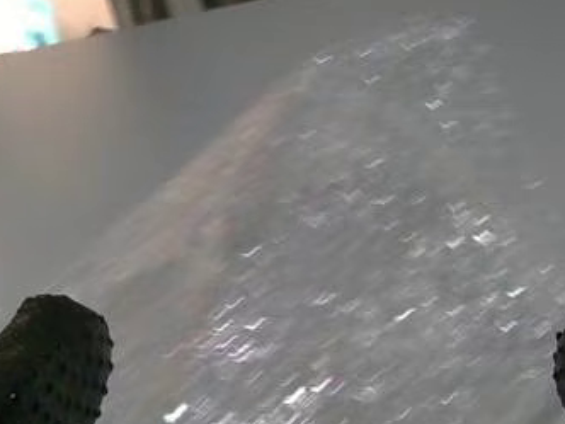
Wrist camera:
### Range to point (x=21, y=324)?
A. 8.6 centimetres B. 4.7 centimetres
A. 8.6 centimetres

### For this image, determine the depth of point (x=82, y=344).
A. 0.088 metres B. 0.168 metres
A. 0.088 metres

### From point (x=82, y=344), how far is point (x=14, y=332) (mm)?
8 millimetres

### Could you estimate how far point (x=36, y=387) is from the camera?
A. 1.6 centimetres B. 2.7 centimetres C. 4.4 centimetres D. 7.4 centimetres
D. 7.4 centimetres

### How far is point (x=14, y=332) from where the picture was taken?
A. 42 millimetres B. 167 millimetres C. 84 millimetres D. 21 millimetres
C. 84 millimetres

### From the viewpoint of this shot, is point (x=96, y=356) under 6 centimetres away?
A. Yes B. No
B. No

